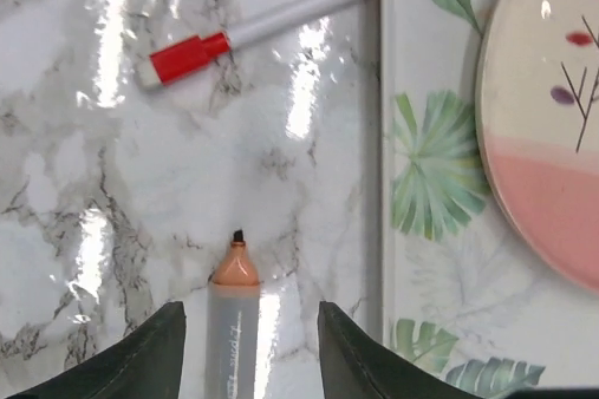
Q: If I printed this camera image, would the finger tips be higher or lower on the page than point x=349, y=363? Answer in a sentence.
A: The finger tips are higher in the camera image.
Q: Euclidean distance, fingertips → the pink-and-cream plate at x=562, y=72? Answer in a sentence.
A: The fingertips are 18.9 centimeters from the pink-and-cream plate.
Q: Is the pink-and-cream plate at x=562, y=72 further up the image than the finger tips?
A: Yes.
